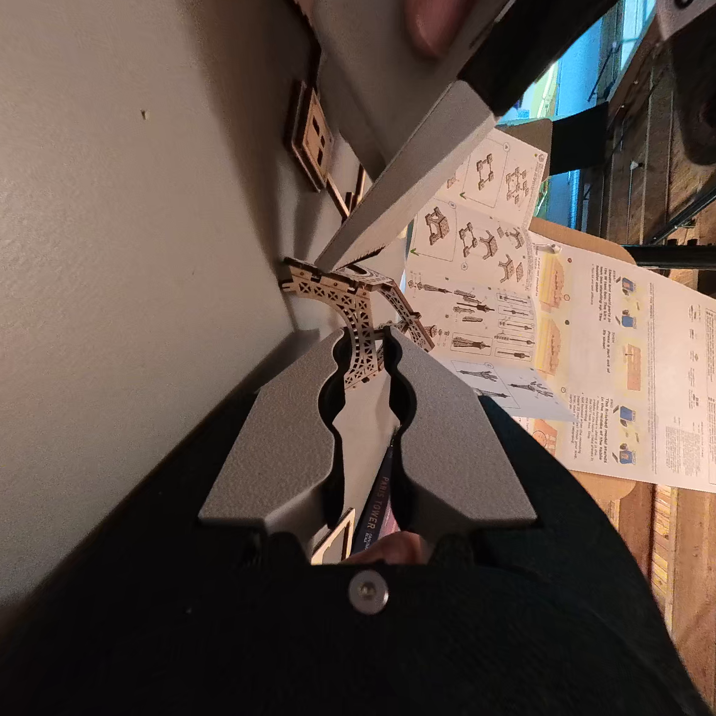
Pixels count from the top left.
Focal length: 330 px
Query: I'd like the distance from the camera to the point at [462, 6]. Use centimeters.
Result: Roughly 8.4 centimeters
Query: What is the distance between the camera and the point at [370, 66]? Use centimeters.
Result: Roughly 9.3 centimeters
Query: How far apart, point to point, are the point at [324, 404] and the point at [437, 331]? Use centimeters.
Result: Roughly 27.0 centimeters
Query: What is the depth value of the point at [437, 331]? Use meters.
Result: Roughly 0.345 meters
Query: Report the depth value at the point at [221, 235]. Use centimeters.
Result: Roughly 8.9 centimeters
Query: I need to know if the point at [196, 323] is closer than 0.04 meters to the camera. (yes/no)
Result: No
